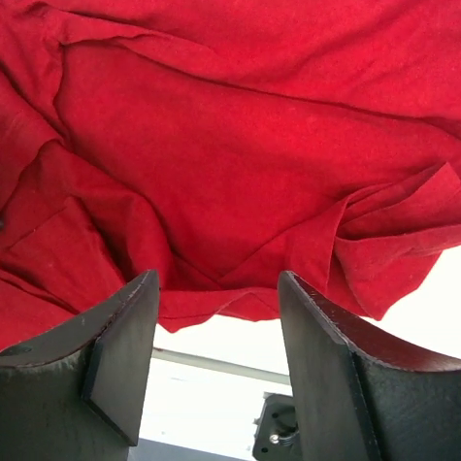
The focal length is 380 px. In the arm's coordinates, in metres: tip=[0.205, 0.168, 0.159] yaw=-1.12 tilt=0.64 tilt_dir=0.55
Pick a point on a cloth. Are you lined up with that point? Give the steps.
Cloth: pixel (220, 143)
Spot straight below the gripper: (234, 212)
Gap right in the image ≈ -0.009 m
Gap up in the image ≈ 0.052 m
Image right, in the arm's axes = (cos(yaw), sin(yaw)) = (cos(-1.12), sin(-1.12)) = (0.436, -0.900)
Image up, in the arm's axes = (-sin(yaw), cos(yaw)) = (0.900, 0.436)
Move = gap right × image right + gap up × image up = -0.009 × (0.436, -0.900) + 0.052 × (0.900, 0.436) = (0.043, 0.031) m
New position = tip + move = (0.205, 0.168) + (0.043, 0.031) = (0.248, 0.199) m
Distance to move = √(0.043² + 0.031²) = 0.053 m
Lined up (within 0.02 m)? 0.053 ≥ 0.02, so no
